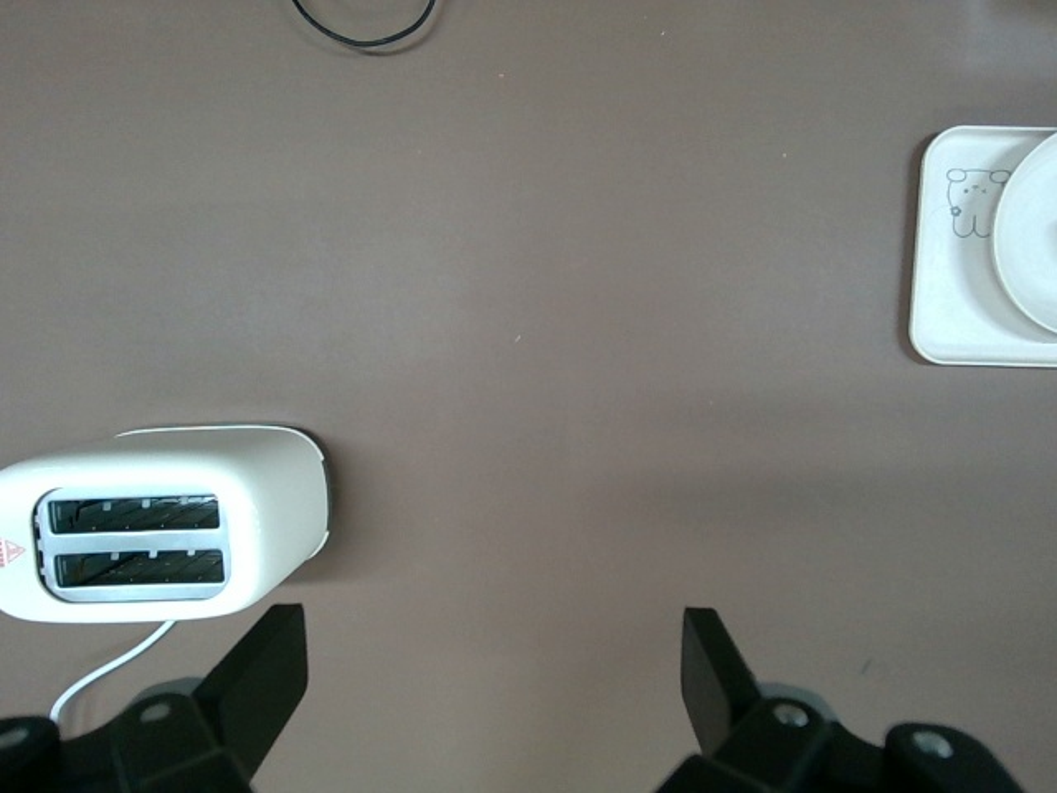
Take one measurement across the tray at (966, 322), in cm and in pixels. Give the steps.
Physical size: about 22.1 cm
Opposite edges: (983, 128), (983, 364)
Size in pixels = 364 - 128 = 236 px
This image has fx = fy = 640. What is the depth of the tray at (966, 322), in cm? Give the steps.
Depth = focal length * physical size / size in pixels = 640 * 22.1 / 236 = 59.9 cm
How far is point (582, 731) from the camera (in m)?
0.655
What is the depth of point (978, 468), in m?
0.628
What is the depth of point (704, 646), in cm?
13.0
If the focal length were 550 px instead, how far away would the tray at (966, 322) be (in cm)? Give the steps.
Depth = focal length * physical size / size in pixels = 550 * 22.1 / 236 = 51.5 cm
